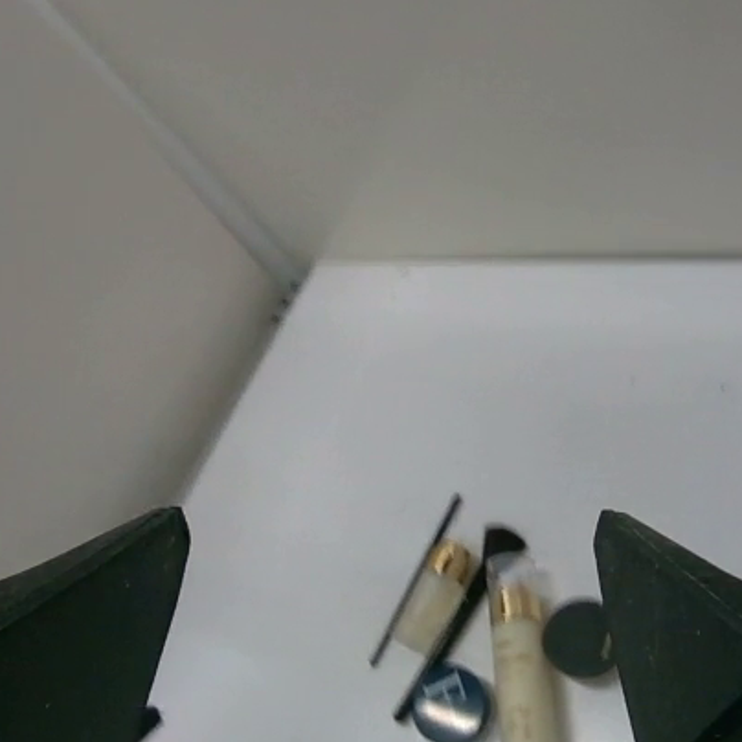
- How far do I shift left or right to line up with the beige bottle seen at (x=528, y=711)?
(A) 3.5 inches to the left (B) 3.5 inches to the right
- B
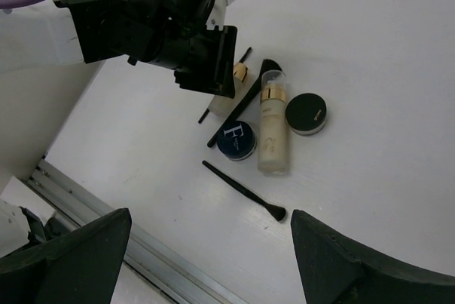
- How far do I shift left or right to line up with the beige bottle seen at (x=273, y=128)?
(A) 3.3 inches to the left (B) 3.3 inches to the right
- B
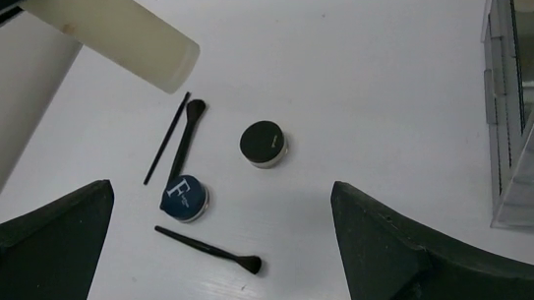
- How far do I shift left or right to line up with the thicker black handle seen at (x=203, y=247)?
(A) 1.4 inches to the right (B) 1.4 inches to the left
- B
